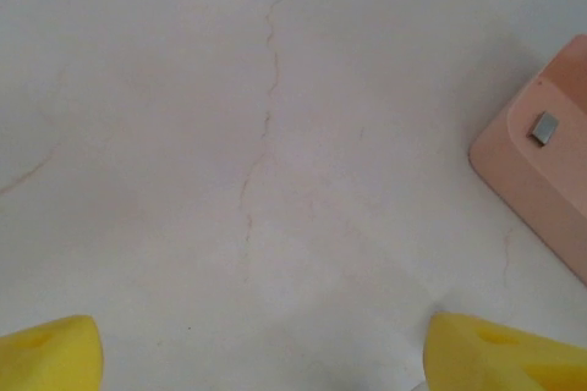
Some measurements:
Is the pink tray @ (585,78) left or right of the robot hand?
right
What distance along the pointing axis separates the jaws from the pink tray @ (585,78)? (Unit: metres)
0.263 metres
